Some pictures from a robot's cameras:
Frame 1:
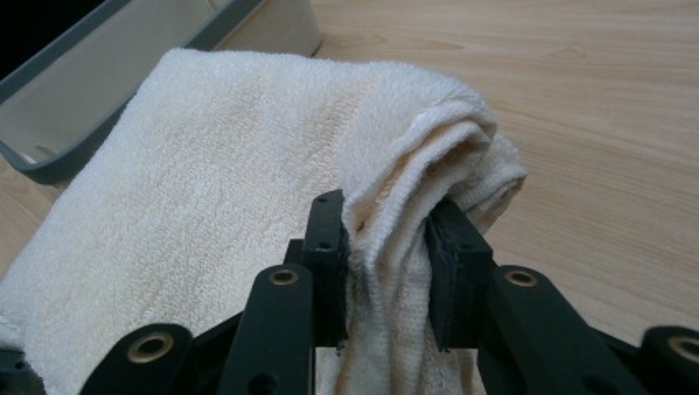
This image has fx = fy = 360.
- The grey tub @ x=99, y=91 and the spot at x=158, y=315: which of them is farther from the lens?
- Looks like the grey tub @ x=99, y=91.
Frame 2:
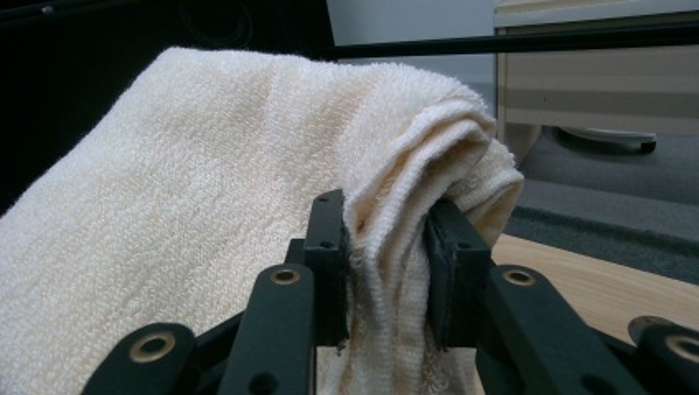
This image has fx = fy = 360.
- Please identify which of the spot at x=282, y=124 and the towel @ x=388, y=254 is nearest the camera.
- The towel @ x=388, y=254, by the look of it.
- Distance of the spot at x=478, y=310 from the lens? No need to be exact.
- That's 3 in.
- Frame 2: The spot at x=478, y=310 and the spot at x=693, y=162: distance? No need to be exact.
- Straight line: 74 in.
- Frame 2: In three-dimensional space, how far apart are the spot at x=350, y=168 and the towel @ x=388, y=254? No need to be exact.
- My estimate is 1 in.
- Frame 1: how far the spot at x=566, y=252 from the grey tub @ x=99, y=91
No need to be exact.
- Just about 17 in.
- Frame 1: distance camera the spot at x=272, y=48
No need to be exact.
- The spot at x=272, y=48 sits about 12 in away.
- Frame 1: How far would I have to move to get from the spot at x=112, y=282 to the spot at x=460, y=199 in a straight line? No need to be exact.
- Straight line: 4 in.
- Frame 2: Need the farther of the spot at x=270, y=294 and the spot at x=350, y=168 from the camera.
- The spot at x=350, y=168 sits farther back.
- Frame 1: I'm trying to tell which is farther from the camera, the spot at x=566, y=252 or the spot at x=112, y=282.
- The spot at x=566, y=252 is the more distant one.
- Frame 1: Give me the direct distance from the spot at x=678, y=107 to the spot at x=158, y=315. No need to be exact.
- The distance is about 10 in.
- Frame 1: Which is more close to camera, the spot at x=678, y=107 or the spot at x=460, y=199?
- The spot at x=460, y=199 sits closer.
